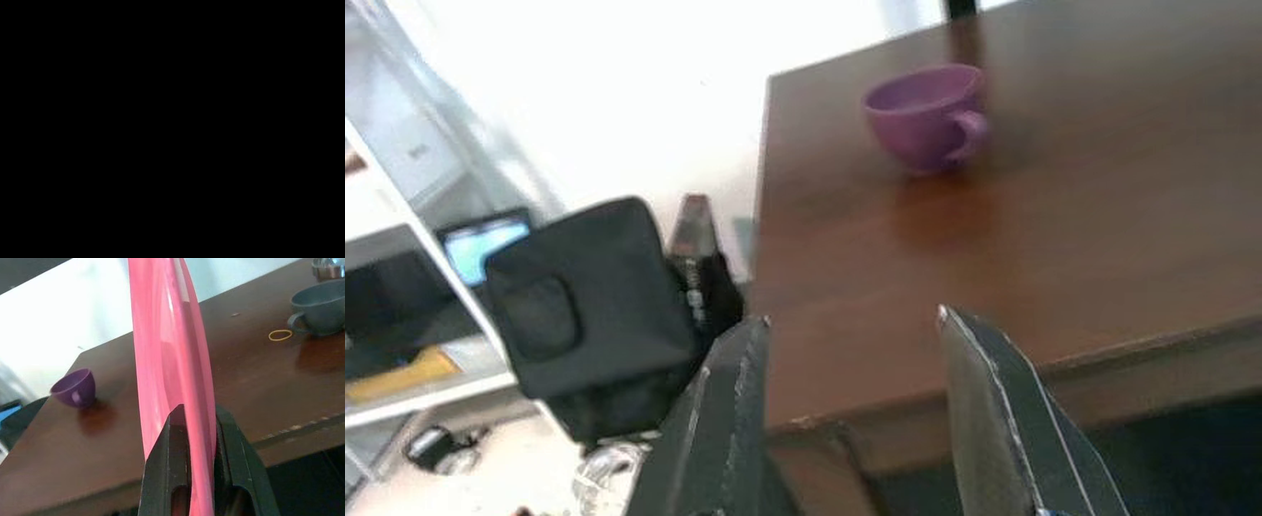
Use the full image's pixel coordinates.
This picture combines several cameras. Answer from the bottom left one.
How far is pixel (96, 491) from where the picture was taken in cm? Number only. 30.3
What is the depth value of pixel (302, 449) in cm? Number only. 26.9
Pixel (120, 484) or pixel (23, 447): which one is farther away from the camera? pixel (23, 447)
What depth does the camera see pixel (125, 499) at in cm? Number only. 30.7
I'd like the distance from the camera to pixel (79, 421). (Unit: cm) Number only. 46.6
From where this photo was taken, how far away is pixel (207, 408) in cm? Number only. 7.2
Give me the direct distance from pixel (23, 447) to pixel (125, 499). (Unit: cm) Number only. 28.7
